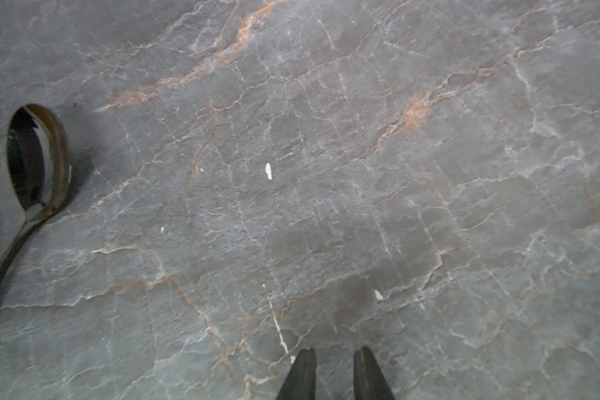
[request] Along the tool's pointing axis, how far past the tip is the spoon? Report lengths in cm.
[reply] 5.9 cm.
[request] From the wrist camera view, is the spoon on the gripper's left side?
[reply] Yes.
